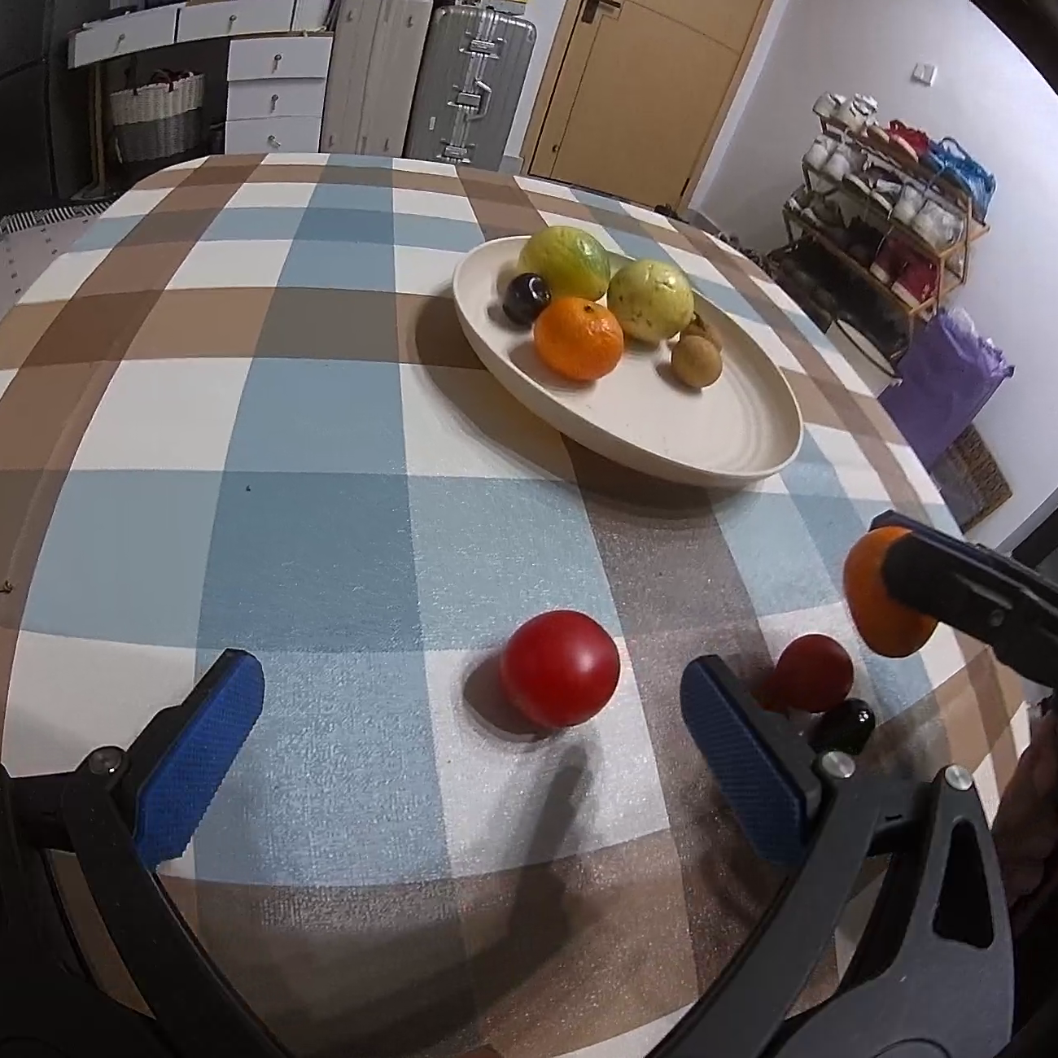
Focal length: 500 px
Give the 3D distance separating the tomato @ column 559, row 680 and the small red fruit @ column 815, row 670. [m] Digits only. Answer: 0.102
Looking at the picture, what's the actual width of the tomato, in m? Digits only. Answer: 0.032
